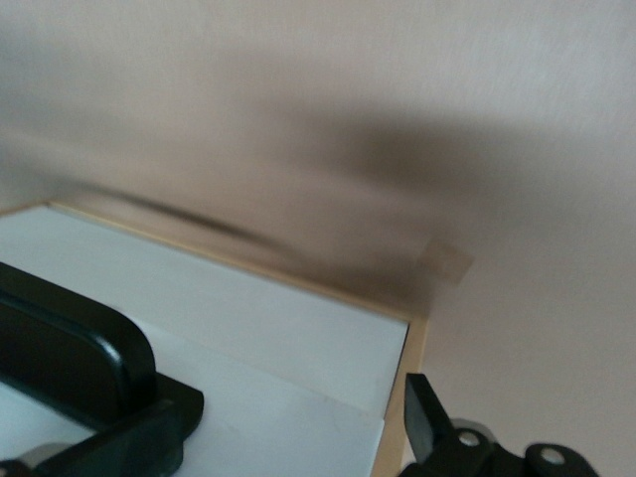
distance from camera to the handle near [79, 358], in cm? ~13 centimeters
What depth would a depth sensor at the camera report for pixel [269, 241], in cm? ~28 centimeters
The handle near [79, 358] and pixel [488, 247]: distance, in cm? ~21 centimeters
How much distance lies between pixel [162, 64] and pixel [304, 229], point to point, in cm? ~15 centimeters
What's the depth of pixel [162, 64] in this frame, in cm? ~26 centimeters
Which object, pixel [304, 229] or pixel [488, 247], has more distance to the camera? pixel [304, 229]
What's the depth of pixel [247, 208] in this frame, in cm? ~28 centimeters
